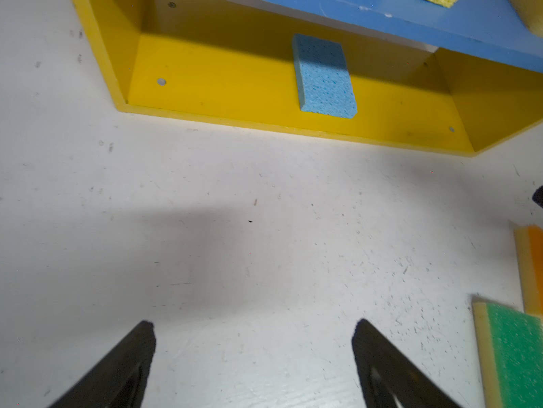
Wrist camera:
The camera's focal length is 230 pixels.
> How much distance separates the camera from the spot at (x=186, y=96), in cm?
25.4
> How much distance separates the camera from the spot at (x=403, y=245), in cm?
29.2
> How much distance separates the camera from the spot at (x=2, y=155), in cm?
18.8
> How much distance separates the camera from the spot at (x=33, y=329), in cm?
16.0
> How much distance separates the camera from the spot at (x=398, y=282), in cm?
27.3
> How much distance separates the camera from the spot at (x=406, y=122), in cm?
35.5
